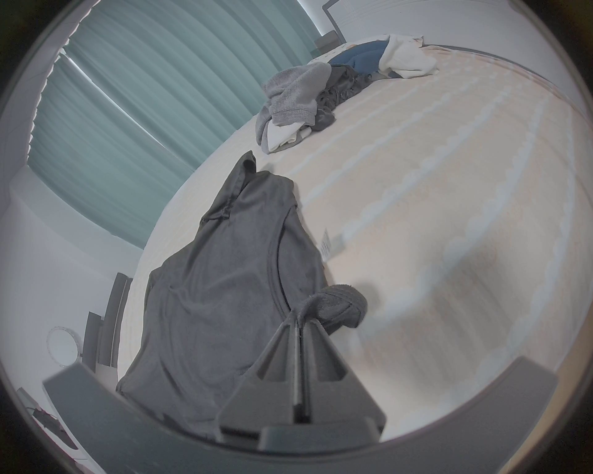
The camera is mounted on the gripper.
(1) Distance from camera to the spot at pixel (205, 150): does it exceed 300 centimetres? (Y/N)
Solution: N
(2) Distance from camera to the spot at pixel (375, 140): does it exceed 10 centimetres? (Y/N)
Solution: Y
(3) Distance from camera to the spot at pixel (154, 192): does it exceed 300 centimetres? (Y/N)
Solution: N
(4) Distance from camera to the spot at pixel (373, 132): does it exceed 10 centimetres? (Y/N)
Solution: Y
(5) Distance from camera to the spot at pixel (330, 120): does it exceed 17 centimetres? (Y/N)
Solution: Y
(6) Distance from camera to the spot at pixel (373, 134): does it exceed 30 centimetres? (Y/N)
Solution: N
(7) In this image, is the spot at pixel (365, 200) over 30 centimetres away from the camera? (Y/N)
Solution: N
(8) dist the spot at pixel (373, 134) to the spot at pixel (365, 200)? In centimeters, please.
Solution: 12.4
